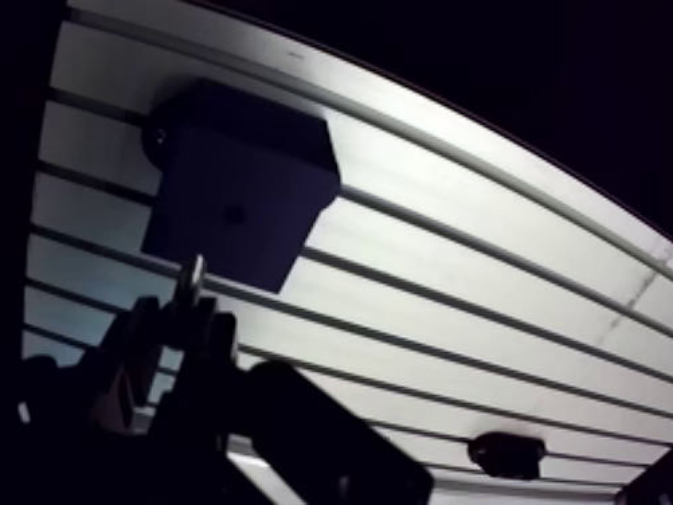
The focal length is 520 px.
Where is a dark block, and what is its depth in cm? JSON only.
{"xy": [239, 149], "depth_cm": 22.0}
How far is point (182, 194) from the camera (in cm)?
23.3
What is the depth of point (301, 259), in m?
0.341
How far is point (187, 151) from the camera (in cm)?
22.0
